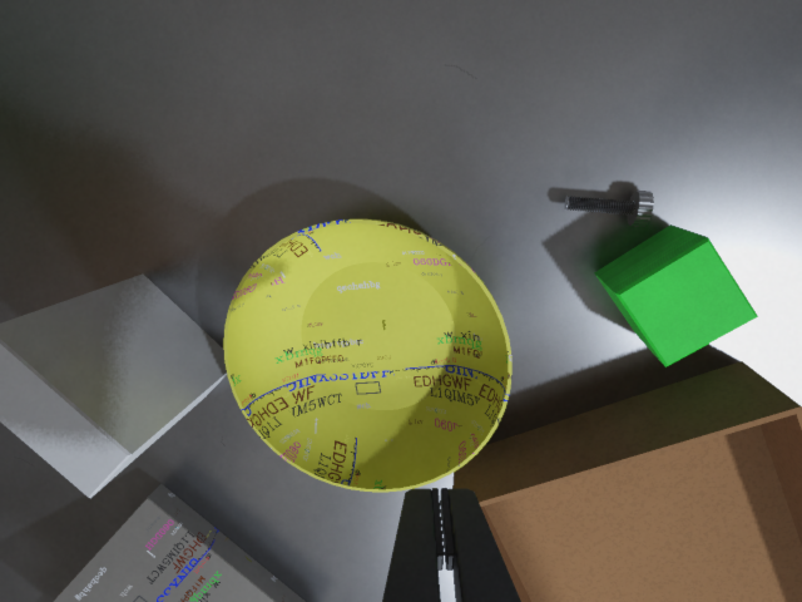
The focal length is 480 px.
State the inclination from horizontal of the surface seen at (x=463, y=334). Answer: About 35 degrees.
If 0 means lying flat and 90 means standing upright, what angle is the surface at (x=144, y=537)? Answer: About 24 degrees.
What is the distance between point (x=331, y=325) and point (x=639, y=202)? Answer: About 6 inches.
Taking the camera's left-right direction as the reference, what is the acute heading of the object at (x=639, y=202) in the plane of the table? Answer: About 4 degrees.
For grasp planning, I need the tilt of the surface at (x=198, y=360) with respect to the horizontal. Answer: About 90 degrees.
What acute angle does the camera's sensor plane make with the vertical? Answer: About 71 degrees.
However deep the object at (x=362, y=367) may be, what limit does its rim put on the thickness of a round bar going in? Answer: About 5 inches.
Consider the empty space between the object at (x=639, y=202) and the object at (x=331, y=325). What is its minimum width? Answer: About 2 inches.
